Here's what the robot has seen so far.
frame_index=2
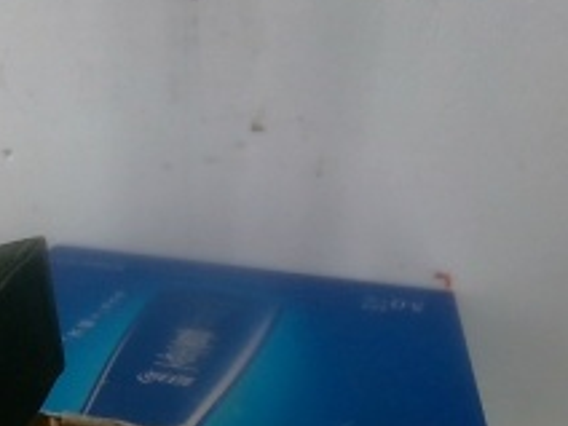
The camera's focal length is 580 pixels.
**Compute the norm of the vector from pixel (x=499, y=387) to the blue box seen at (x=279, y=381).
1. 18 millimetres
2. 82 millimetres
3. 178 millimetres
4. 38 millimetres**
3

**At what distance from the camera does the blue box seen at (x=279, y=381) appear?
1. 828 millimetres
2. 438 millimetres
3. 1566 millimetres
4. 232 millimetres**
4

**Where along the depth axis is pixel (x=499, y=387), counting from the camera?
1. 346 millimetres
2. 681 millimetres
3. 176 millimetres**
1

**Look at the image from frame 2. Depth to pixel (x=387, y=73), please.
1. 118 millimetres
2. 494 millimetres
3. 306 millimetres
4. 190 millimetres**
3

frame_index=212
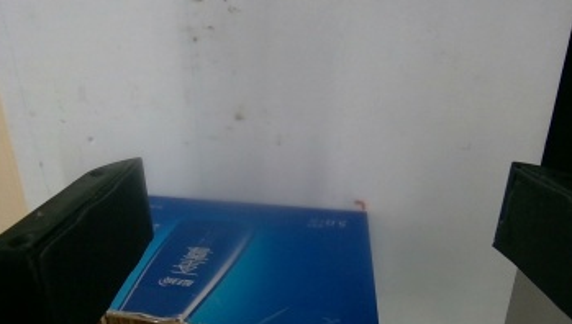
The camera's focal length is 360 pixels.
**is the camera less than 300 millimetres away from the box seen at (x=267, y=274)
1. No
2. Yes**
2

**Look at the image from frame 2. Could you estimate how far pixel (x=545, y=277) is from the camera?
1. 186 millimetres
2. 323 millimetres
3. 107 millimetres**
2

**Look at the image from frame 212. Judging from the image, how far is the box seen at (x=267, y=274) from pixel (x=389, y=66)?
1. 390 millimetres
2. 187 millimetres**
2

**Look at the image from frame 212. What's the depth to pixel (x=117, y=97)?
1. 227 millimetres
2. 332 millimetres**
2

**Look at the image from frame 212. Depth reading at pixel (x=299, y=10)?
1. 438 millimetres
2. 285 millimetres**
2

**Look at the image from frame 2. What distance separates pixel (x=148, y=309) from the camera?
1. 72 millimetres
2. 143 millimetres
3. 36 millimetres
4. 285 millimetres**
4

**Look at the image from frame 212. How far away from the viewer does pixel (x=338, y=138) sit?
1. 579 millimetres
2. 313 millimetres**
2

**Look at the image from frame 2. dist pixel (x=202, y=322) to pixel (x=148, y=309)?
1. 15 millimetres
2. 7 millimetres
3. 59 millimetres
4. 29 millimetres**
4

